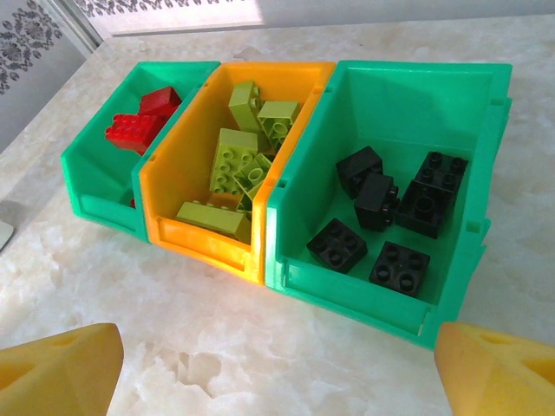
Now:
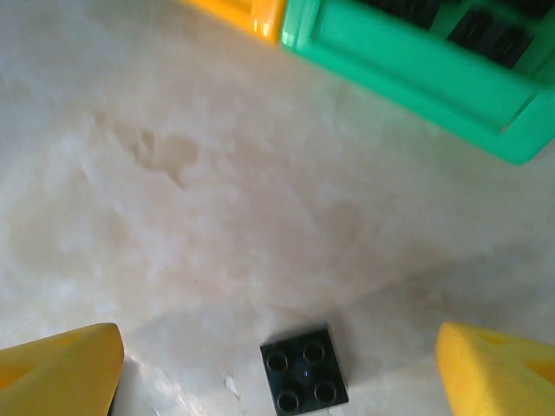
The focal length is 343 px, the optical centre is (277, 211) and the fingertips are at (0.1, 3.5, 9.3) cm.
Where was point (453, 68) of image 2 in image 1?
[374, 298]
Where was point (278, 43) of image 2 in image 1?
[264, 285]
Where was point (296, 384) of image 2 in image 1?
out of view
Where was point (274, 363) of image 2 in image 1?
out of view
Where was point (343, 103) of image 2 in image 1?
[319, 315]
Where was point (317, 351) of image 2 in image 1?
out of view
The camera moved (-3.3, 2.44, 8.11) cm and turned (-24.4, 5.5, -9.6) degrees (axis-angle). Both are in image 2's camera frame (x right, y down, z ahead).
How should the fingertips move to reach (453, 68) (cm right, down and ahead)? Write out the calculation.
Same point in image 1: (374, 298)
Lens distortion: small
With the camera's turn undone = (374, 298) rotated by (24.4, -5.5, 9.6) degrees = (334, 161)
Shift in x = 334 - 453 = -119 px
Pixels from centre = 334 - 277 = 57 px
Depth = (focal length × move right - pixels from centre × move ahead) / shift = (343 × (-3.3) - 57 × 8.11) / (-119) = (-1131.9 - 462.27) / (-119) = -1594.17 / (-119) = 13.4 cm
Right of the camera ≈ 7.0 cm
Down from the camera ≈ -5.7 cm
Offset = (right, down, depth) - fingertips = (7.0, -5.7, 13.4) - (0.1, 3.5, 9.3) = (6.9, -9.2, 4.1) cm
If I closed now, would that point be between the fingertips? no
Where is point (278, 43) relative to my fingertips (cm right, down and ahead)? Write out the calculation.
Same point in image 1: (264, 285)
Lens distortion: small
With the camera's turn undone = (264, 285) rotated by (24.4, -5.5, 9.6) degrees = (231, 131)
Shift in y = 131 - 43 = 88 px
Pixels from centre = 131 - 211 = -80 px
Depth = (focal length × move down - pixels from centre × move ahead) / shift = (343 × 2.44 - (-80) × 8.11) / 88 = (836.92 - (-648.8)) / 88 = 1485.72 / 88 = 16.9 cm
Right of the camera = (x - centre x) × depth / focal length = (278 - 277) × 16.9 / 343 = 0.0 cm
Down from the camera = (y - centre y) × depth / focal length = (43 - 211) × 16.9 / 343 = -8.3 cm
Offset = (right, down, depth) - fingertips = (0.0, -8.3, 16.9) - (0.1, 3.5, 9.3) = (-0.1, -11.8, 7.6) cm
If I closed now, would that point be between the fingertips? no
